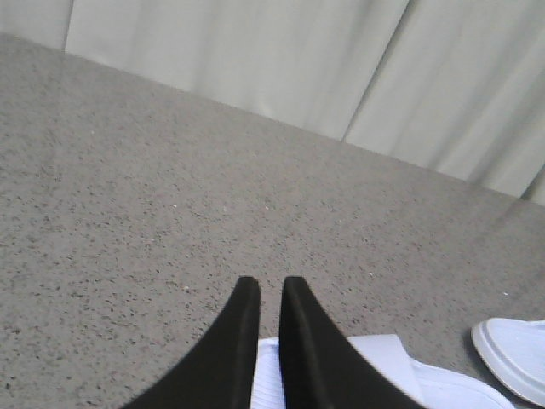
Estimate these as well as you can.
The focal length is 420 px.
[INFO] fingertip-to-slipper located at x=509, y=345 displacement (inches; use signs: + is right and up and forward): (+8.4, -7.5, +8.0)
